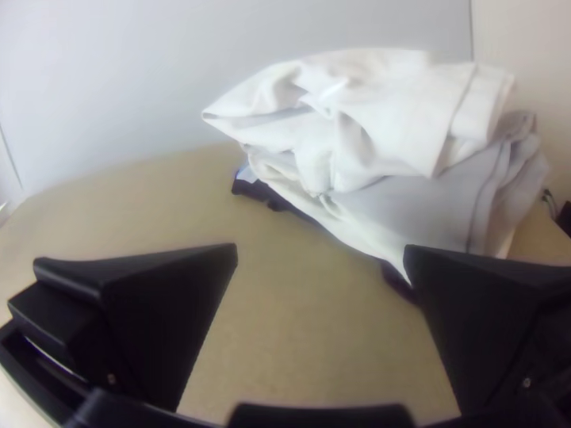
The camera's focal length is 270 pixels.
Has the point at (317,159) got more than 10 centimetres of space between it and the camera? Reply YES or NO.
YES
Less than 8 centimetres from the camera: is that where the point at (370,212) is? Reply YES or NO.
NO
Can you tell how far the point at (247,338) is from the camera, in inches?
7.4 inches
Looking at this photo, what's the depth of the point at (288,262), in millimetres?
243 millimetres
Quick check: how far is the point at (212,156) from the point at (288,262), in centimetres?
32.0 centimetres
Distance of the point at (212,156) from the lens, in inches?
19.3 inches
